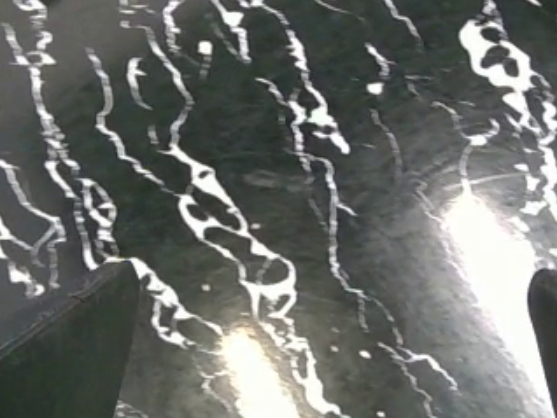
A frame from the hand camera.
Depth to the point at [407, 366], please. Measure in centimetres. The camera is 33.1 cm from the point at [407, 366].
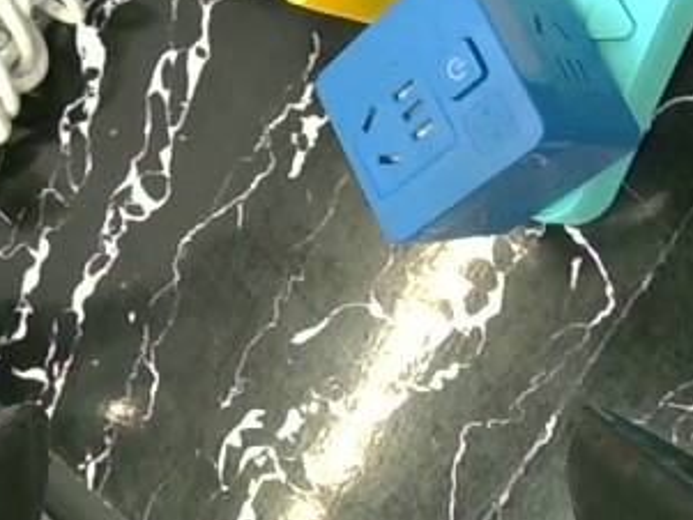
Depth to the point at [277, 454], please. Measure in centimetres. The camera is 37.0 cm from the point at [277, 454].
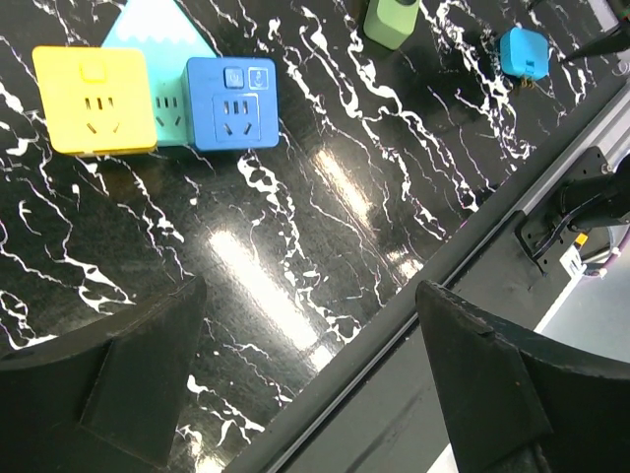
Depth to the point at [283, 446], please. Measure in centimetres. The camera is 35.2 cm from the point at [283, 446].
